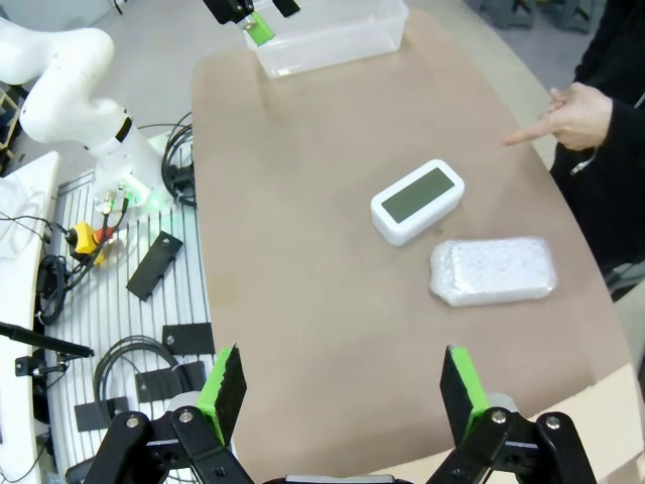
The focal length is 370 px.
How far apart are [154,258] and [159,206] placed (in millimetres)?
136

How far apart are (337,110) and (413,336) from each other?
0.421m

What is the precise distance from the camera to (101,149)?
0.635 m

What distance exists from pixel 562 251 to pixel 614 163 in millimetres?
182

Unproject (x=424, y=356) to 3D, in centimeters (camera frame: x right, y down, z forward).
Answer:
(13.4, 13.9, 45.7)

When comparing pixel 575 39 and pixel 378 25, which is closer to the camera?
pixel 378 25

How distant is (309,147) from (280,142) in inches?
2.21

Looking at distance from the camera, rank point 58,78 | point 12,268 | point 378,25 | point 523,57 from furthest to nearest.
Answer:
point 523,57
point 12,268
point 378,25
point 58,78

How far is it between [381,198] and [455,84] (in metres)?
0.337

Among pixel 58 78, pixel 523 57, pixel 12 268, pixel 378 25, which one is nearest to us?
pixel 58 78

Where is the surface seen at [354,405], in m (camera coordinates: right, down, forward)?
(0.040, 0.200, 0.444)

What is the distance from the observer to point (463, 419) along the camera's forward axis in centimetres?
10.2

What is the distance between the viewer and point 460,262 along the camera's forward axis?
446 millimetres

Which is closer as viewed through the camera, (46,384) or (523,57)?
(46,384)

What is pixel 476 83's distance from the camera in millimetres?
633

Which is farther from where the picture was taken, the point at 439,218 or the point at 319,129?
the point at 319,129

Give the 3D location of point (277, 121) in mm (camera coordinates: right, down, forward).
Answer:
(-85, -241, 650)

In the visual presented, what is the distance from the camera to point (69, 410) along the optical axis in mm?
610

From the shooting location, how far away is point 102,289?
2.384ft

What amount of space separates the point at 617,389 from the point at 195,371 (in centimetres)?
65.5

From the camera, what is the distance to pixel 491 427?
84mm

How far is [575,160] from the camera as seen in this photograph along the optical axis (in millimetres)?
556

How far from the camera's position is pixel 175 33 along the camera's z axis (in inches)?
95.72
